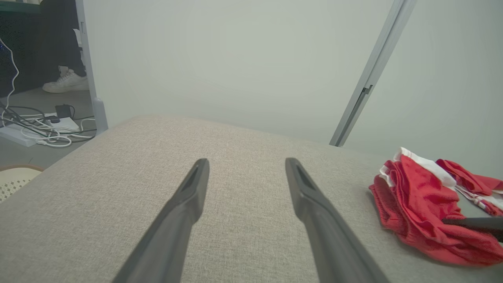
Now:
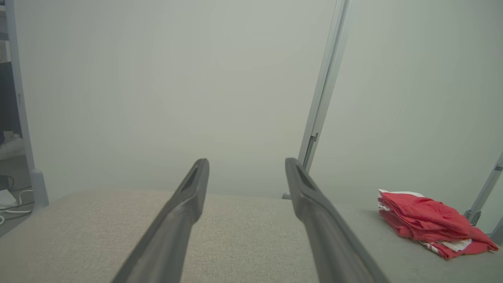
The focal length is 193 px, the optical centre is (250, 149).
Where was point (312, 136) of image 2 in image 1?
[365, 89]
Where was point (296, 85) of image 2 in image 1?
[360, 26]
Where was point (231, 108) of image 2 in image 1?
[284, 48]
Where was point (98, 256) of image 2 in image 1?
[178, 159]
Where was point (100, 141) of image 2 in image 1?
[155, 74]
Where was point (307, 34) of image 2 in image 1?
out of view
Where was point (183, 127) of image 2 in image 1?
[233, 65]
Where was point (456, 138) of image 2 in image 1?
out of view
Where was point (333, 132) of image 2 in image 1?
[388, 86]
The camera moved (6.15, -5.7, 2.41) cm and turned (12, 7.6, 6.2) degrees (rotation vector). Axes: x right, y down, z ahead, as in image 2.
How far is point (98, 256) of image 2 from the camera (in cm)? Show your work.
Same point in image 1: (178, 159)
Lens distortion: too large to triangulate
Depth ~ 25.7 cm
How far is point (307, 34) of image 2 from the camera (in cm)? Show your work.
Same point in image 1: out of view, so can't triangulate
Depth ~ 62.5 cm
